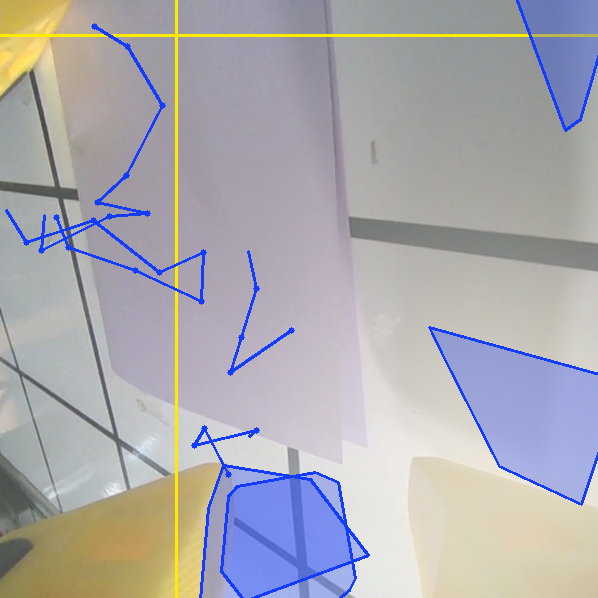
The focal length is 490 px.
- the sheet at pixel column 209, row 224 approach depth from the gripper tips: 1.8 inches
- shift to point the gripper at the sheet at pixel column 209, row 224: 1.0 inches left / 1.4 inches up
